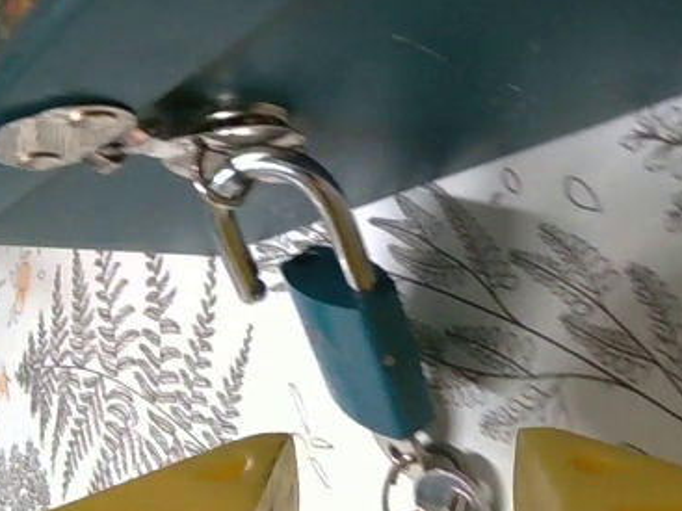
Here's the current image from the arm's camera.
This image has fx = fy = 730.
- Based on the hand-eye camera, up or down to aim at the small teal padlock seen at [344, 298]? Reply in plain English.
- To be aimed dead at the small teal padlock seen at [344, 298], I should move in my camera view up.
